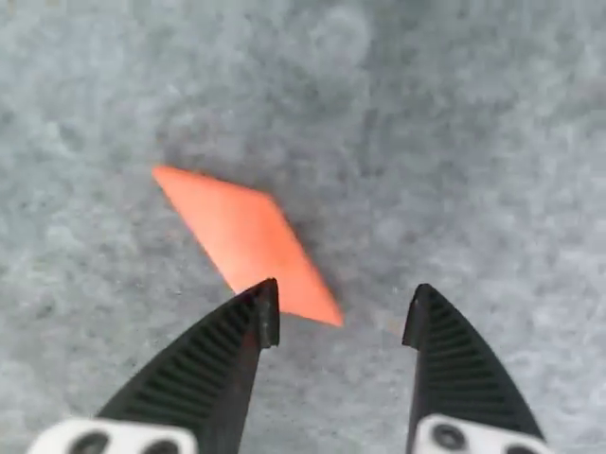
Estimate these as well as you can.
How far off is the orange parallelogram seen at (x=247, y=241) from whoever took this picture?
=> 14.3 cm
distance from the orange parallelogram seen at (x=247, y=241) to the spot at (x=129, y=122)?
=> 5.2 cm
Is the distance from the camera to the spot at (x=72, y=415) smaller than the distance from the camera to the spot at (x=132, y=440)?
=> no
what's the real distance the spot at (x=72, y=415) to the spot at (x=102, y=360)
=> 2.9 cm
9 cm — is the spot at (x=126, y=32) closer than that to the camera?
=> no
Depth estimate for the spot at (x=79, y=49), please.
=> 12.5 cm
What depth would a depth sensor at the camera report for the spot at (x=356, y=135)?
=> 13.3 cm
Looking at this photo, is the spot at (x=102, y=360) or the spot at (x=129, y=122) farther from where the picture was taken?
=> the spot at (x=102, y=360)
